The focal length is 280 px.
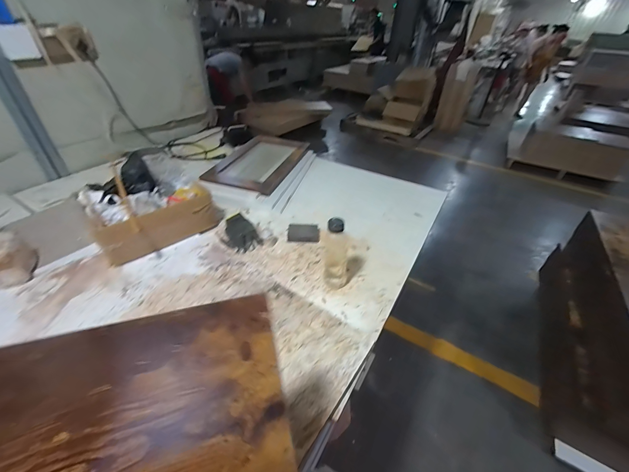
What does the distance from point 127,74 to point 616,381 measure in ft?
7.43

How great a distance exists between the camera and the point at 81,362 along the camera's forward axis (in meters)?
0.26

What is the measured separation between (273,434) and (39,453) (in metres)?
0.21

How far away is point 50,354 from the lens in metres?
0.25

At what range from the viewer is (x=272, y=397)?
33.6 cm

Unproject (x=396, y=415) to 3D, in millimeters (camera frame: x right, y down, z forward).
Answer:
(411, 899, 1411)

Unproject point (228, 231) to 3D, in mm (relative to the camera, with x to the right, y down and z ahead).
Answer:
(-288, -15, 946)

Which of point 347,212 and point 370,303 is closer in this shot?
point 370,303

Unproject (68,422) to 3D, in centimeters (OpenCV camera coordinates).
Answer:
(-21.3, 16.1, 24.4)

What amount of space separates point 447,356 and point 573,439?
504mm

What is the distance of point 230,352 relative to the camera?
32.0cm

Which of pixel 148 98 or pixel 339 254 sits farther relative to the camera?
pixel 148 98

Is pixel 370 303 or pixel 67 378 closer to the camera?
pixel 67 378

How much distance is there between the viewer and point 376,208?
1.13 metres

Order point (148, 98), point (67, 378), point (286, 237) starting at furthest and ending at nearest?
point (148, 98) → point (286, 237) → point (67, 378)

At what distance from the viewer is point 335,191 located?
1207mm

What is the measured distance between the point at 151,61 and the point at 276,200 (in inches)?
37.73

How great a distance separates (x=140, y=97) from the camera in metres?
1.36

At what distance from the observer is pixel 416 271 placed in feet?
7.70

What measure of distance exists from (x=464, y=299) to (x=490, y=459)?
44.12 inches

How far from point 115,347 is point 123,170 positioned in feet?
2.52

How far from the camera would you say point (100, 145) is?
1.32 m

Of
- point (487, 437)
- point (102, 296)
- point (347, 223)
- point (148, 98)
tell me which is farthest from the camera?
point (148, 98)
